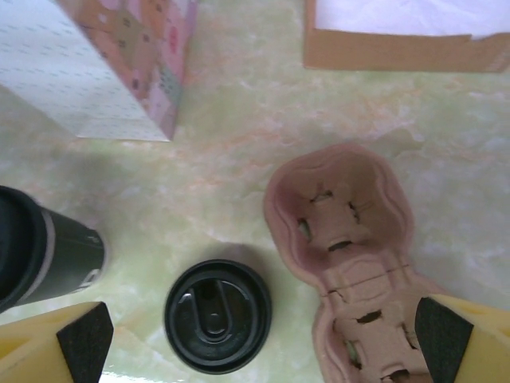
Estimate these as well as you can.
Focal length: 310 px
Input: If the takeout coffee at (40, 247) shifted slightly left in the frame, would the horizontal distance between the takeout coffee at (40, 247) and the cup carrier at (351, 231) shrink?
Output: No
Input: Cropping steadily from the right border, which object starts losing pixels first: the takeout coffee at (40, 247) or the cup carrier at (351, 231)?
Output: The cup carrier
